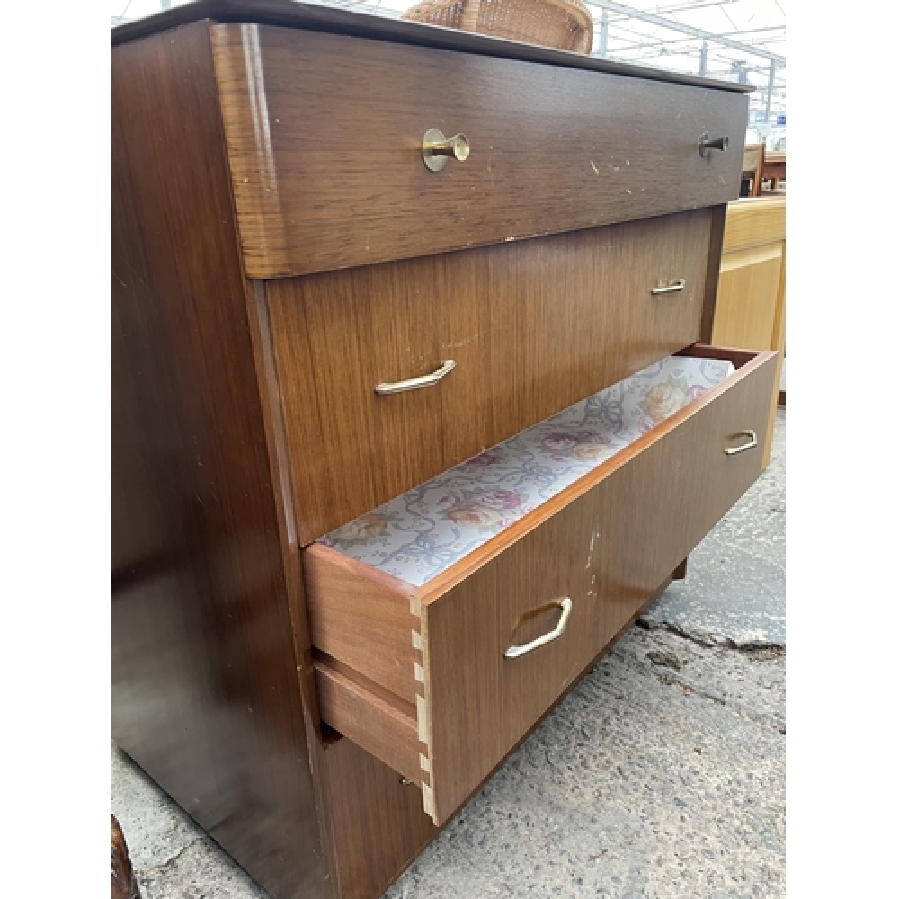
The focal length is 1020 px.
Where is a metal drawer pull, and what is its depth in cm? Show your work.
Position in the image: (416, 380)
Opposite edges: (376, 392), (453, 367)
Size in pixels = sqrt((453 - 376)^2 + (392 - 367)^2) = 81 px
Real size ≈ 8.4 cm
Distance = focal length * real size / size in pixels = 1020 * 8.4 / 81 = 105.8 cm
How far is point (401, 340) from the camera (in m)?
1.040
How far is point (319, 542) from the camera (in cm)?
103.4
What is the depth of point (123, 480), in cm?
120.9
